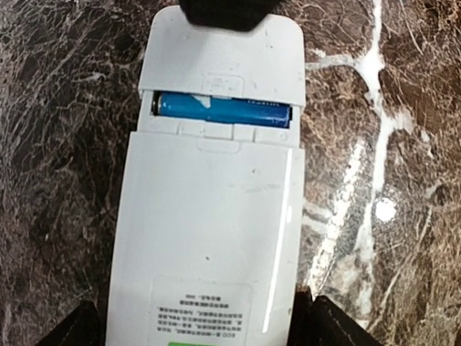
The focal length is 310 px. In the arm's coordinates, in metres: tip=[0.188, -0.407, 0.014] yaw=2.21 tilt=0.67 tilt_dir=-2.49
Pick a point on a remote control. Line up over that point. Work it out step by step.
Remote control: at (205, 233)
Spot straight below the gripper: (205, 317)
Gap right in the image ~ 0.001 m
Gap up in the image ~ 0.029 m
Image right, in the arm's axes = (cos(yaw), sin(yaw)) = (cos(2.21), sin(2.21)) = (-0.597, 0.803)
Image up, in the arm's axes = (-sin(yaw), cos(yaw)) = (-0.803, -0.597)
Move = gap right * image right + gap up * image up = 0.001 * (-0.597, 0.803) + 0.029 * (-0.803, -0.597) = (-0.024, -0.017) m
Goal = tip + move = (0.188, -0.407) + (-0.024, -0.017) = (0.164, -0.424) m
Distance to move = sqrt((-0.024)**2 + (-0.017)**2) = 0.029 m
Already lined up (within 0.02 m)? 0.029 >= 0.02, so no
